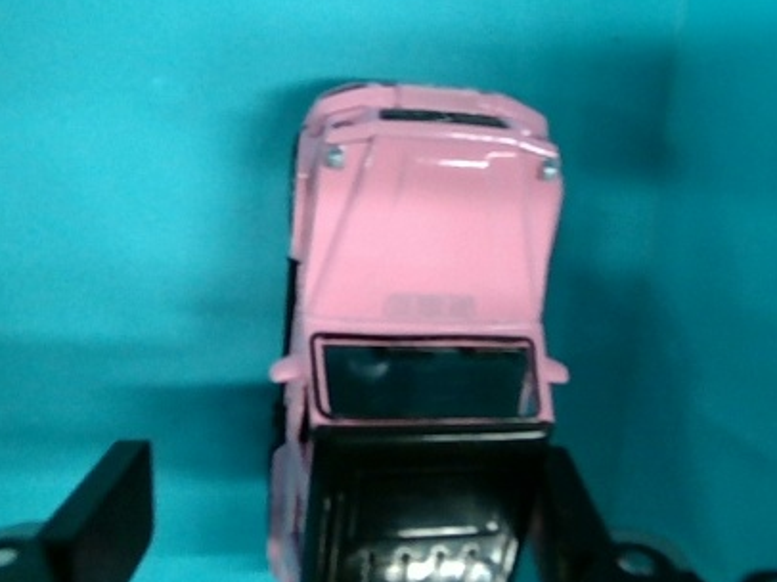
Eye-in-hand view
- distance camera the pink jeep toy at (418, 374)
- Estimated at 13.0 centimetres.
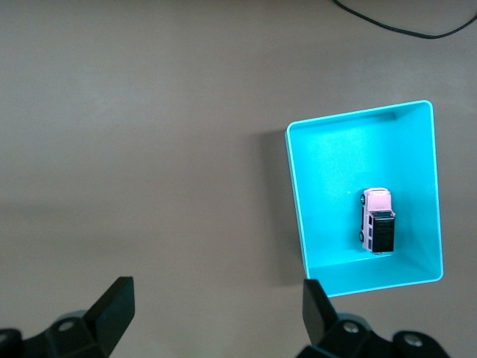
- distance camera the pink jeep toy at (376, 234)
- Estimated at 52.1 centimetres.
